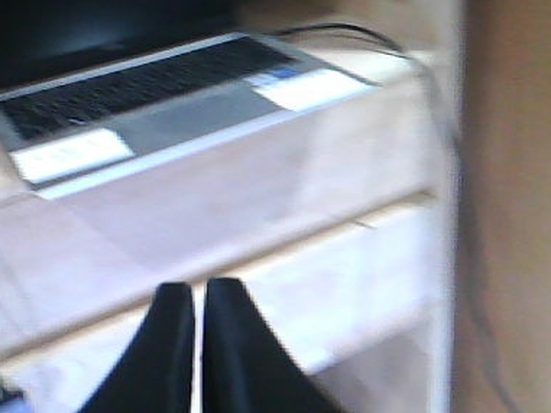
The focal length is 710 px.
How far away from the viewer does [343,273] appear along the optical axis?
78.5 cm

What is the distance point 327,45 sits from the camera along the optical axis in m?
0.752

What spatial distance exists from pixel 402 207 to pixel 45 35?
1.377ft

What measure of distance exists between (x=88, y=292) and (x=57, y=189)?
14.7 cm

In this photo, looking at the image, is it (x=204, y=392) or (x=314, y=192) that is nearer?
(x=204, y=392)

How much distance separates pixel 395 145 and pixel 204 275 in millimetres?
238

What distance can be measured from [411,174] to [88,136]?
0.362 metres

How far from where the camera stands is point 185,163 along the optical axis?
2.039ft

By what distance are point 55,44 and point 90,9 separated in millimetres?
53

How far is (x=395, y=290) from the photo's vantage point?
2.749 feet

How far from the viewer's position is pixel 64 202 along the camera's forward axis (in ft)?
1.873

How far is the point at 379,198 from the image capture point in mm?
772

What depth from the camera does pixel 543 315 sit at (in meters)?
0.958

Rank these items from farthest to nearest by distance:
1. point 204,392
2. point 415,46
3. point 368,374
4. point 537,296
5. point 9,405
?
point 368,374 → point 537,296 → point 415,46 → point 9,405 → point 204,392

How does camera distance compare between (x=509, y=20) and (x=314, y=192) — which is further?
(x=509, y=20)

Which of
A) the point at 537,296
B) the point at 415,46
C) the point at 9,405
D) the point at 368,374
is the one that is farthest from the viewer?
the point at 368,374

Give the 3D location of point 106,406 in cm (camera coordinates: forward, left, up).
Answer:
(8.1, 1.9, -2.2)

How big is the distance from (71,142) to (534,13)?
1.712 ft

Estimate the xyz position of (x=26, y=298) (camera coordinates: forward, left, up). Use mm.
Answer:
(588, 207, -77)

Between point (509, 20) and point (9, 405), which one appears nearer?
point (9, 405)

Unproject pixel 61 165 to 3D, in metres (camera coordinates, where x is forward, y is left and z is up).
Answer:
(0.528, 0.162, 0.031)

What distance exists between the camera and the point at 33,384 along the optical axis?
623mm

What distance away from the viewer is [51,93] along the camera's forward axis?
0.654 metres
